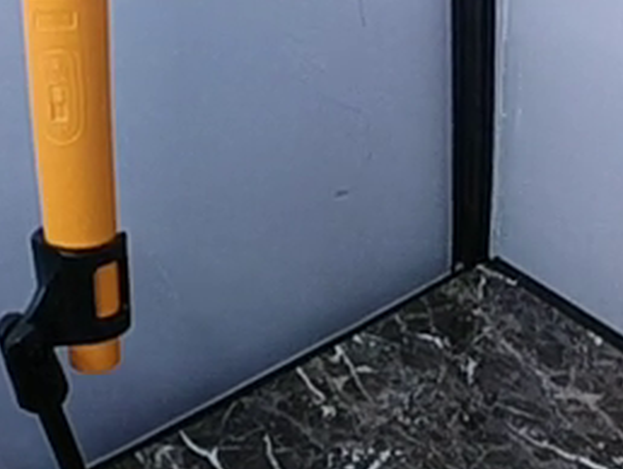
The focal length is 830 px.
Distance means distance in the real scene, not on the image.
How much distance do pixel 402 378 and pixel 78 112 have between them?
451mm

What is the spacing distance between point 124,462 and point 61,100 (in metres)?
0.408

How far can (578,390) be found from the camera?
0.664 m

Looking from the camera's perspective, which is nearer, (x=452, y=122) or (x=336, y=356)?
(x=336, y=356)

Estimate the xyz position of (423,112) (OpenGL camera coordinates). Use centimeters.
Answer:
(10.4, 11.3, -76.0)

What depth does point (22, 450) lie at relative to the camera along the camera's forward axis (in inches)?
25.45

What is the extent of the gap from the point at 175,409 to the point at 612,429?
1.250 feet

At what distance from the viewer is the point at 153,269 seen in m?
0.654

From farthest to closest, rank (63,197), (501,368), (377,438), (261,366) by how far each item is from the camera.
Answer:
(261,366) → (501,368) → (377,438) → (63,197)

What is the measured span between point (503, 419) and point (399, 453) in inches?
3.57

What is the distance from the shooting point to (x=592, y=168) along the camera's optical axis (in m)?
0.696

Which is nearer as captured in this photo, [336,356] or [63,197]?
[63,197]

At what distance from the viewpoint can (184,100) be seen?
0.605m

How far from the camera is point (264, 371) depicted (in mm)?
782

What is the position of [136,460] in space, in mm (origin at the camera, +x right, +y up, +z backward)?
(-141, -182, -642)

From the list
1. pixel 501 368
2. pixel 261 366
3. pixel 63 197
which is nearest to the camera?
pixel 63 197

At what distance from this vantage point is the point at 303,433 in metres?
0.655

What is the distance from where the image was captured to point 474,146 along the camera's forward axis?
0.793 metres

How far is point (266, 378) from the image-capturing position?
711 mm

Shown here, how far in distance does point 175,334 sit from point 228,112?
0.196 meters

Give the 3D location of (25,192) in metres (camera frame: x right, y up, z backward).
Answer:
(-0.202, 0.030, -0.560)

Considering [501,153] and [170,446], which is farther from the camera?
[501,153]

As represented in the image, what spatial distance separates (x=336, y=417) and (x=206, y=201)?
204 mm
